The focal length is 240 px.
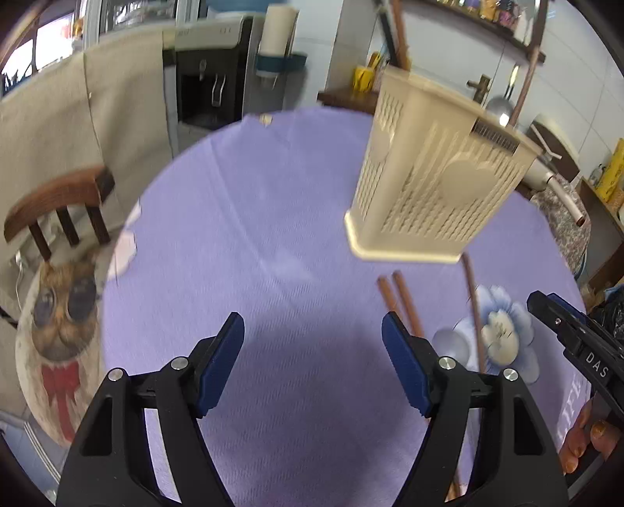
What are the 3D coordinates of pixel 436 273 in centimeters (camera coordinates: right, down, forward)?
(12.6, 2.2, 21.9)

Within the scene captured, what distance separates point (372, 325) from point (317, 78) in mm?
848

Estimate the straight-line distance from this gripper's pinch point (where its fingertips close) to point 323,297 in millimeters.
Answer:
53

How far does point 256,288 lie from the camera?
0.583 feet

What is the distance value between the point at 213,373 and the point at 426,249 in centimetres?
21.0

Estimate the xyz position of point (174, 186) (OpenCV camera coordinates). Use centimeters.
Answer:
(-16.0, -7.6, 23.8)

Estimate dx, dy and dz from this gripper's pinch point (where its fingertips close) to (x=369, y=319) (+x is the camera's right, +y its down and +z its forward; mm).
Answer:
(45, 17, 46)

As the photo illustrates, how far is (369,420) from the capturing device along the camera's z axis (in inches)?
4.95

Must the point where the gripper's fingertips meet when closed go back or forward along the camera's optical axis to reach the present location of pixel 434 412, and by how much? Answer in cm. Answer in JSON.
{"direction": "back", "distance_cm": 7.7}

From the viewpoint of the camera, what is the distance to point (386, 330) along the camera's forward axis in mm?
104

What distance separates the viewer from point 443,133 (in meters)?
0.12

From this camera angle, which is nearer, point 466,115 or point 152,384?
point 152,384

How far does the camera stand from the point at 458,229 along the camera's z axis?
0.633 ft

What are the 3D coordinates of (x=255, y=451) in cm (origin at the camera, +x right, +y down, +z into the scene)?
(-3.4, 11.9, 10.3)

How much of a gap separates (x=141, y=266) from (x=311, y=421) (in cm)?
18.0

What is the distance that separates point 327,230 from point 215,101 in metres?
0.70

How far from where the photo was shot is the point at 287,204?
0.804 ft

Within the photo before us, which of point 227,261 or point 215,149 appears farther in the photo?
point 215,149

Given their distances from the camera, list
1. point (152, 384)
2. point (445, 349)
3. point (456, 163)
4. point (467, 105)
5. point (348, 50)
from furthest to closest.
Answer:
point (348, 50) → point (445, 349) → point (456, 163) → point (467, 105) → point (152, 384)

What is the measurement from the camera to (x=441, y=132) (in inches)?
4.72

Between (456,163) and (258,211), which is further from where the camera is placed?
(258,211)

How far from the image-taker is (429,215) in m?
0.18

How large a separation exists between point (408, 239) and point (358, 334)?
3.73 inches

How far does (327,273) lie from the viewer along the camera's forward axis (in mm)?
198

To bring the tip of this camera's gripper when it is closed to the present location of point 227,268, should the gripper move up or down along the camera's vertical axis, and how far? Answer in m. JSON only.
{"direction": "up", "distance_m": 0.022}

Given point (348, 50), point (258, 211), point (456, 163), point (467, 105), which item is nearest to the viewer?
point (467, 105)

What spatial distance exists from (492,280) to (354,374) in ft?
0.69
